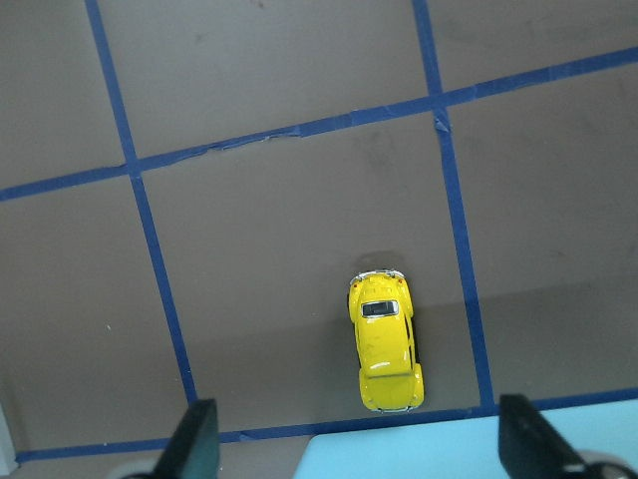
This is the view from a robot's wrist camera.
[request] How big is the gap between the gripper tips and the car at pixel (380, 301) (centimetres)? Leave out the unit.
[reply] 17.1
